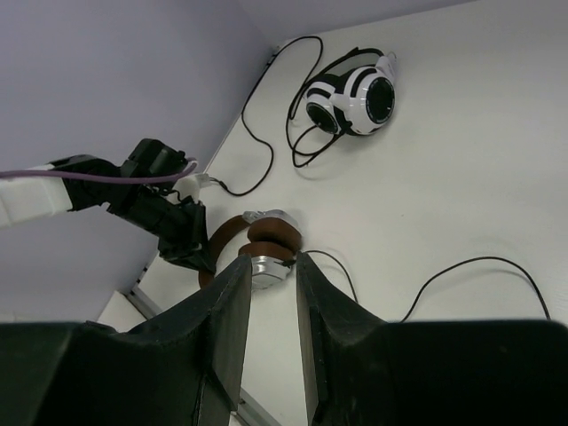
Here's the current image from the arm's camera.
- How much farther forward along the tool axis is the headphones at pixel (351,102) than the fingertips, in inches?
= 14.1
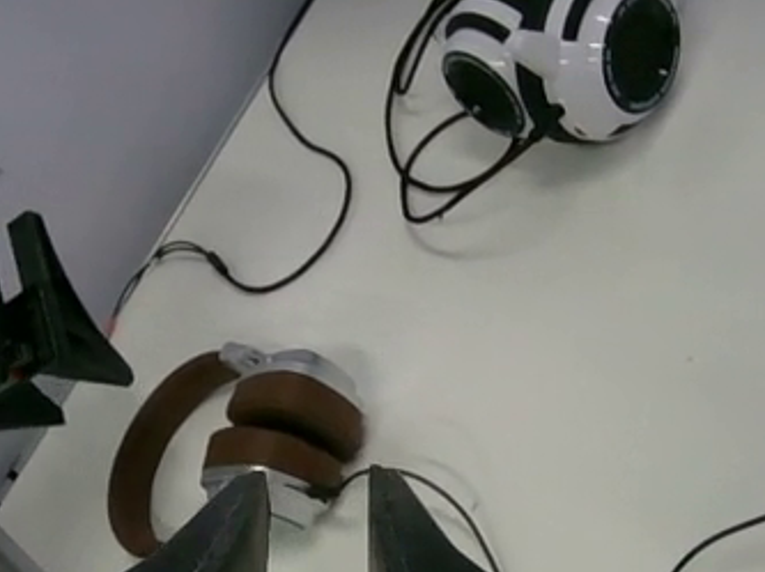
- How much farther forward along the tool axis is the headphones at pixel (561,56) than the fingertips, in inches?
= 14.0
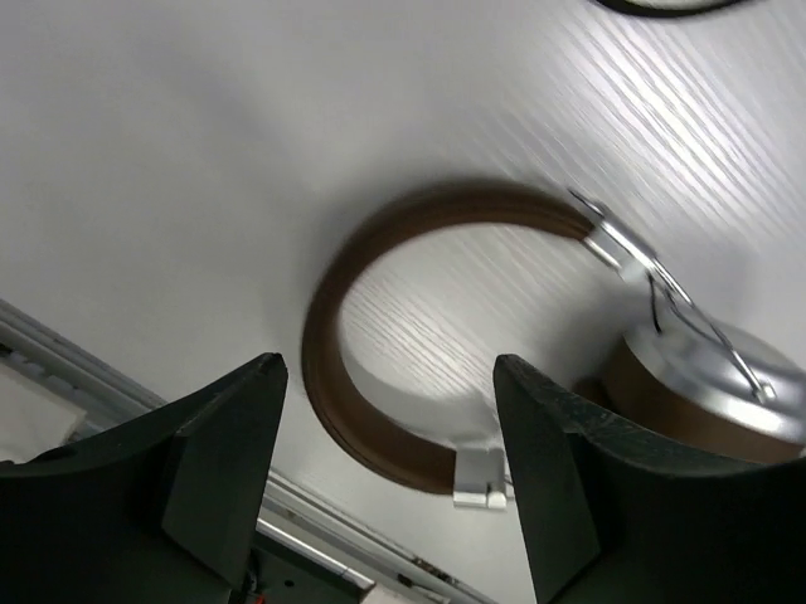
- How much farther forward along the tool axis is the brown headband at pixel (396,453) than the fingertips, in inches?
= 0.6
